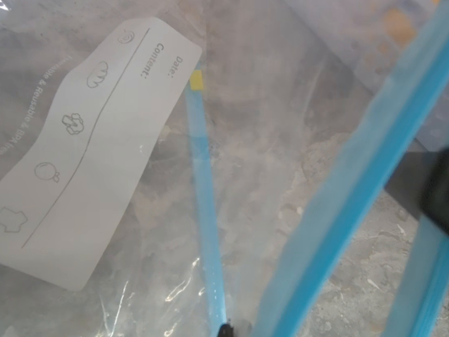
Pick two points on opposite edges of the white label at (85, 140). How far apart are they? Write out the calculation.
True size ≈ 17.1 cm
Edges: (14, 267), (154, 18)
Size in pixels = √((154 − 14)² + (267 − 18)²) = 286 px
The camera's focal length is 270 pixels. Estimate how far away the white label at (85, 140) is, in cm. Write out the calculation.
Distance = focal length × true size / size in pixels = 270 × 17.1 / 286 = 16.1 cm
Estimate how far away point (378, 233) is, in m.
0.228
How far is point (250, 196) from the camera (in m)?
0.198
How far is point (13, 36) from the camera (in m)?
0.165
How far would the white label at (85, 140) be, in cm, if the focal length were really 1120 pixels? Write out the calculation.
Distance = focal length × true size / size in pixels = 1120 × 17.1 / 286 = 67.0 cm
